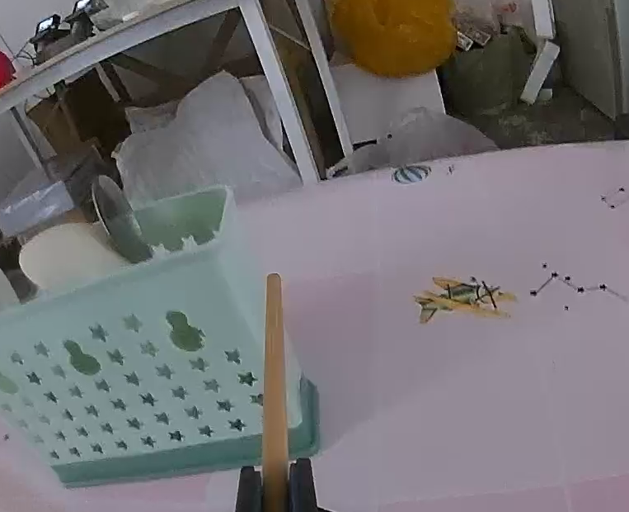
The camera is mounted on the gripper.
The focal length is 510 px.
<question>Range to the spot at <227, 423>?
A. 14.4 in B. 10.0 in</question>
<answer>B.</answer>
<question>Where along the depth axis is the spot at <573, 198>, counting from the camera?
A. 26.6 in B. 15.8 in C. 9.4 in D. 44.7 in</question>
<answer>B.</answer>
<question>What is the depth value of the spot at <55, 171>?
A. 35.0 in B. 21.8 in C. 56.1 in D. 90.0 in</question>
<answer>C.</answer>
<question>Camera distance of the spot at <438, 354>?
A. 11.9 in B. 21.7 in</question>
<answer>A.</answer>
